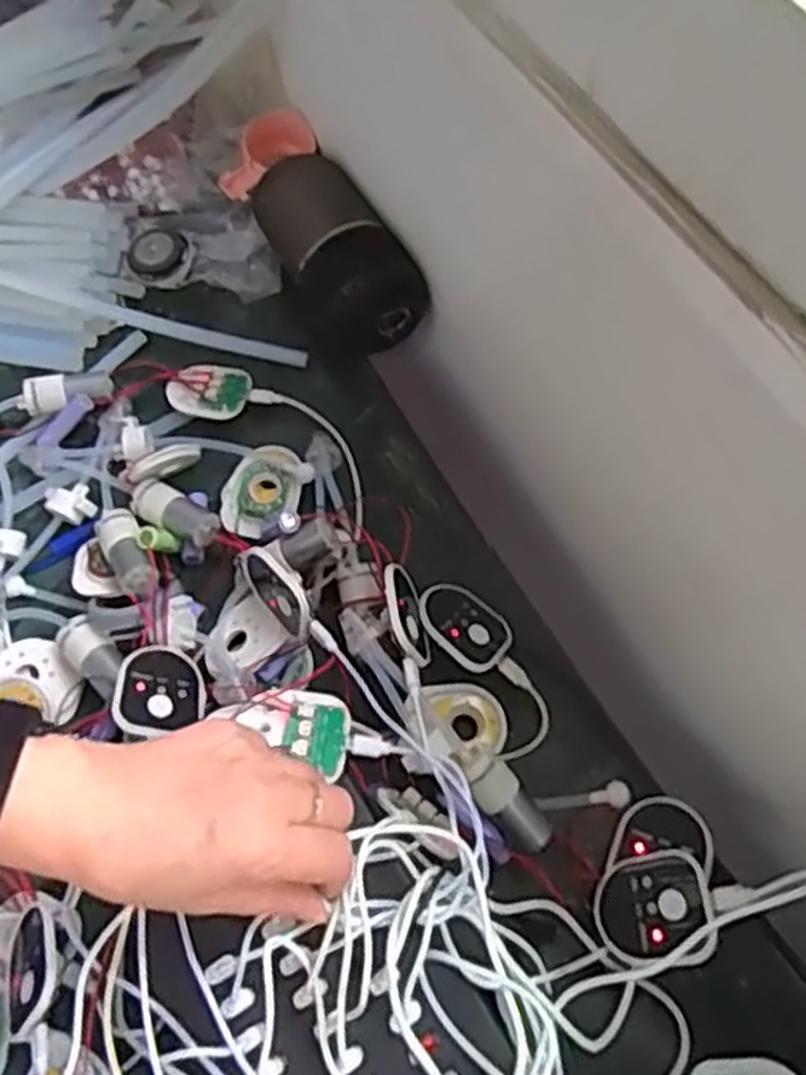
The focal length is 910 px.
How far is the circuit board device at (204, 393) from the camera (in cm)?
65.7
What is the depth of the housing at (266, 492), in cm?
61.5
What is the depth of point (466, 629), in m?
0.548
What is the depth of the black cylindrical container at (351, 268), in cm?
68.2
